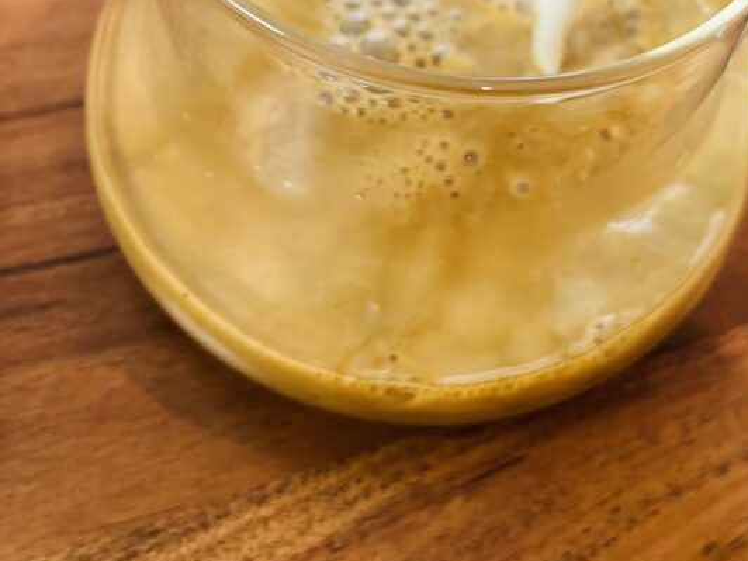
Q: What's the depth to the glass base of mug at pixel [385, 381]? (Unit: inches)
A: 12.1
Q: How far apart are the glass base of mug at pixel [385, 381] and the beige drink at pixel [429, 162] in real space, point to point? (Unit: inches)
A: 1.2
